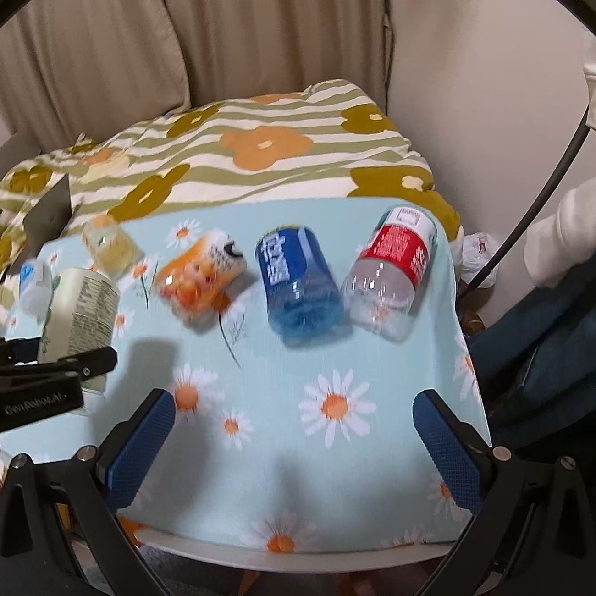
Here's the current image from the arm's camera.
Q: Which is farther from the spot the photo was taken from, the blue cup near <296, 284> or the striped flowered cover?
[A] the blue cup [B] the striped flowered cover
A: [B] the striped flowered cover
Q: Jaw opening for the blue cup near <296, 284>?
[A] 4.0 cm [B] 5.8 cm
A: [B] 5.8 cm
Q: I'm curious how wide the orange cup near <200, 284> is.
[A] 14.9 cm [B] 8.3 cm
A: [B] 8.3 cm
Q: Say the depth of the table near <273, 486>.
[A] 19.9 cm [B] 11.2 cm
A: [A] 19.9 cm
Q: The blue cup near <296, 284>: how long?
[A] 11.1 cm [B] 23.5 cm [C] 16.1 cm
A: [A] 11.1 cm
